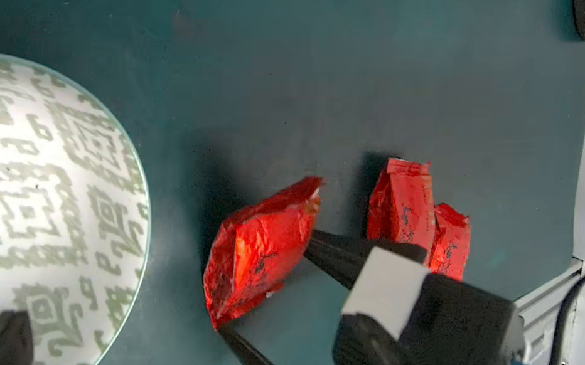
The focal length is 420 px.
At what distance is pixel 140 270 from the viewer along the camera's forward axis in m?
0.152

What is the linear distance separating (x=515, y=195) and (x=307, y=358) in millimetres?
311

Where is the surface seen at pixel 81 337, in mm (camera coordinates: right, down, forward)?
(-77, 53, 152)

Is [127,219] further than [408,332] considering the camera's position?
No

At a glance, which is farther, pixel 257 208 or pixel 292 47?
pixel 292 47

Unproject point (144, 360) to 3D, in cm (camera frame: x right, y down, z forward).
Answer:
(-8.1, 8.9, 23.3)

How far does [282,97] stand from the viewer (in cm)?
25.9

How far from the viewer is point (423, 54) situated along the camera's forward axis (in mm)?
354

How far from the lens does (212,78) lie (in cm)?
21.9

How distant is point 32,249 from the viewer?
0.159 m

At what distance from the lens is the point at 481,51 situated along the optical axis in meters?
0.416

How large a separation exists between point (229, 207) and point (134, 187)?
0.107 m

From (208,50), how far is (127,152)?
95 mm

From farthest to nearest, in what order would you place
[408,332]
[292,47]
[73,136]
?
[292,47] > [408,332] > [73,136]

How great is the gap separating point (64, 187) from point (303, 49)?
0.537 ft

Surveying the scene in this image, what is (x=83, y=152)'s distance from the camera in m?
0.146

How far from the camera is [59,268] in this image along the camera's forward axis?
16.1 centimetres

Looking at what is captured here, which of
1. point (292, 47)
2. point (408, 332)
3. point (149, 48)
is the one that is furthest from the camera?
point (292, 47)

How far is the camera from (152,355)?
0.773 feet

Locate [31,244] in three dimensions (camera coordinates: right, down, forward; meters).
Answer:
(-0.105, 0.025, 0.158)

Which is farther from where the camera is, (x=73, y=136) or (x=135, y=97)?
(x=135, y=97)

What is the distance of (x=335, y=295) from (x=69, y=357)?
22.1 centimetres

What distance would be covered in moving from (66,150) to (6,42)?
0.050m
